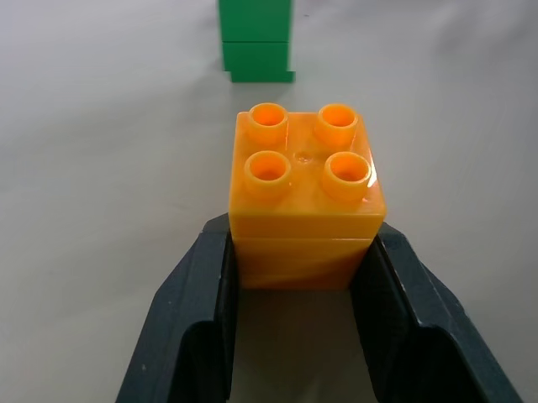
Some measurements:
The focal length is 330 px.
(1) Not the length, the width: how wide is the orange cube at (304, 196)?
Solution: The orange cube at (304, 196): about 1.3 in.
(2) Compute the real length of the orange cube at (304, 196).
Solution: 1.8 in.
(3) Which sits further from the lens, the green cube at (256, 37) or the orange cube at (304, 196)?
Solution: Looks like the green cube.
